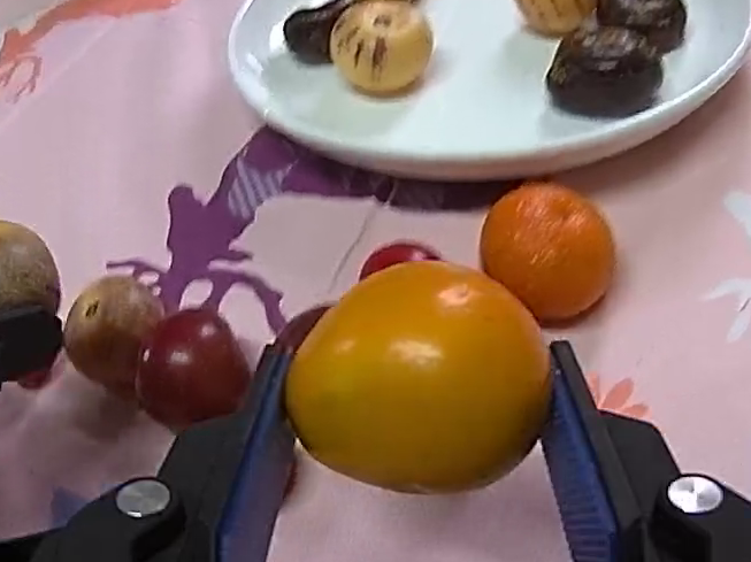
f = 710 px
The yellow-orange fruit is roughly 4.0cm across.
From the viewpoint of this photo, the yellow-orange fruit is 9.6cm away.
